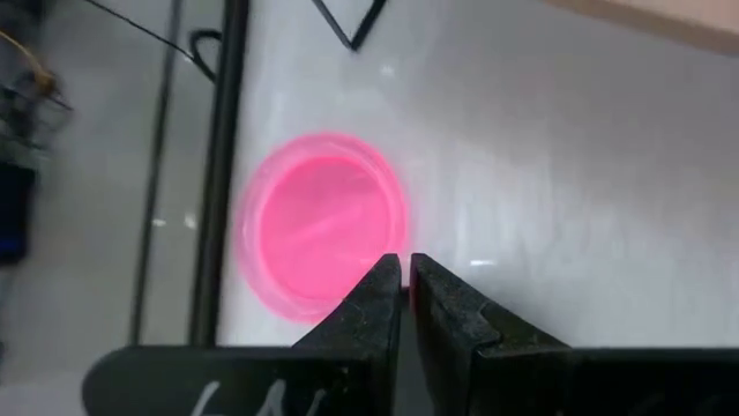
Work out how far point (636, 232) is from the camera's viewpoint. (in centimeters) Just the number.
24.5

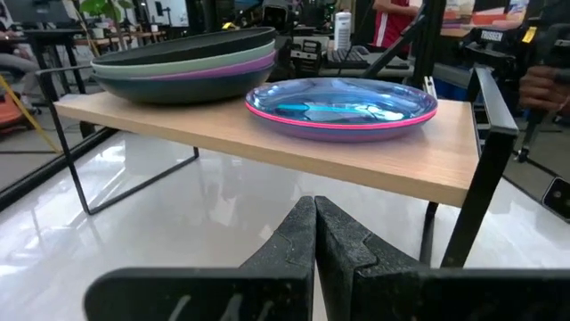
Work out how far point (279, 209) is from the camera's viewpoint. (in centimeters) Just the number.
38.8

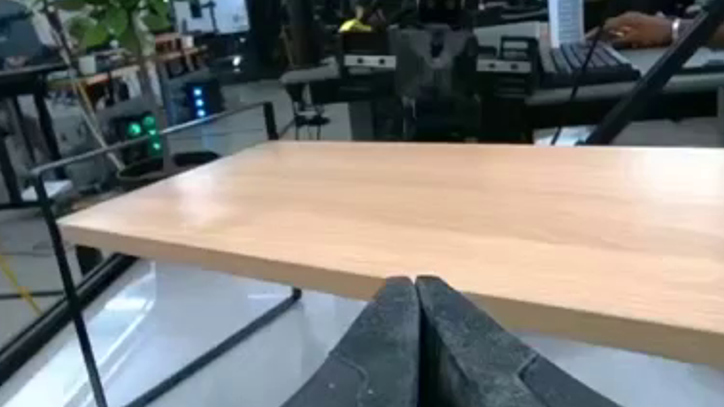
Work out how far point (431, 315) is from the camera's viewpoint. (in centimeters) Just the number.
8.7

